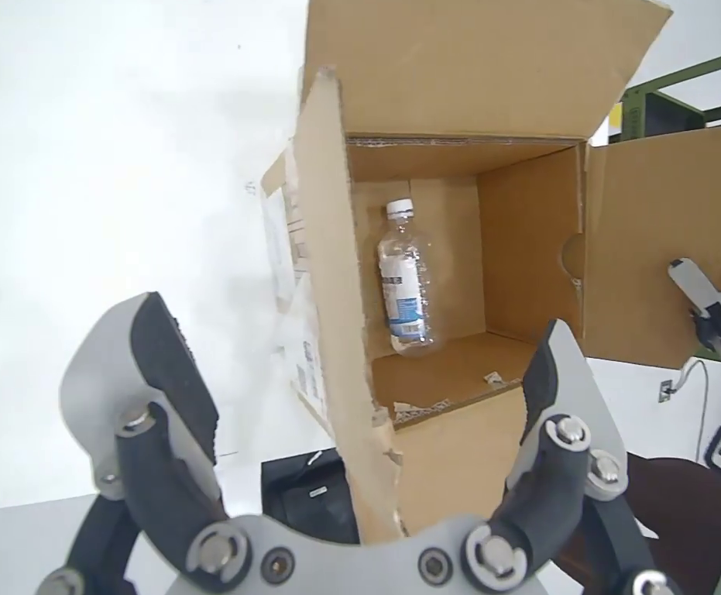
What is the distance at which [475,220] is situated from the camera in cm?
52.7

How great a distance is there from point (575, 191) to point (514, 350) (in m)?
0.195

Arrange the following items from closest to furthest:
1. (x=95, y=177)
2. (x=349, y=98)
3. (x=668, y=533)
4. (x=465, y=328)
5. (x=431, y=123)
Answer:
(x=349, y=98) → (x=431, y=123) → (x=95, y=177) → (x=465, y=328) → (x=668, y=533)

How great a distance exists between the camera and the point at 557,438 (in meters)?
0.083

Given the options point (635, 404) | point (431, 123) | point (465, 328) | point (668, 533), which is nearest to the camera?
point (431, 123)

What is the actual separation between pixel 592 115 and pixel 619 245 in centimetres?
13.3

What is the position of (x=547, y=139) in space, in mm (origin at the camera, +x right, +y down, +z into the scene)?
(183, -155, 358)

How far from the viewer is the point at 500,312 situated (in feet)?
1.709

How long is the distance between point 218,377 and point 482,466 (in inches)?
11.08

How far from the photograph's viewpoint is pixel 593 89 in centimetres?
32.8

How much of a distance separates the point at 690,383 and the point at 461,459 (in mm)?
2591

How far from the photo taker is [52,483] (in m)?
0.341

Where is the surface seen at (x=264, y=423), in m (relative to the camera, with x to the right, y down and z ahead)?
(-0.112, 0.146, 0.424)

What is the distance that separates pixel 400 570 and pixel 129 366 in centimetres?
7.4

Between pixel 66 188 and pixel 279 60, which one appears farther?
pixel 279 60

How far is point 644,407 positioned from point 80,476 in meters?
2.378

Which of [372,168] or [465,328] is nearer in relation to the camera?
[372,168]

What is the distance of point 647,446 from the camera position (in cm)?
190.0

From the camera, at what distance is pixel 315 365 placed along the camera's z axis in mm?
293

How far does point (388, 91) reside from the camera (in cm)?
26.0

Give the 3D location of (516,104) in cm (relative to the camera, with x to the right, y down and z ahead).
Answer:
(13.2, -16.4, 31.0)

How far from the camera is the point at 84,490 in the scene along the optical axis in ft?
1.160
